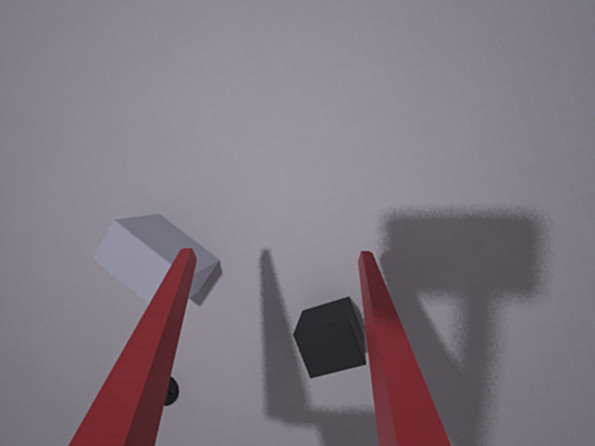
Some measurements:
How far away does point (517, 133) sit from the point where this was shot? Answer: 18.0 cm
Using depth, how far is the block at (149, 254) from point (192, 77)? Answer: 12.9 cm
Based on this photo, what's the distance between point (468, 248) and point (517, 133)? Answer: 7.6 cm
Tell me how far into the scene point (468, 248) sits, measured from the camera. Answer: 19.3 cm
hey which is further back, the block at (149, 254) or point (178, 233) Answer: point (178, 233)
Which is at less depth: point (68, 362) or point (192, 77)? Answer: point (192, 77)
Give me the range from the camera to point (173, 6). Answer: 20.8 cm
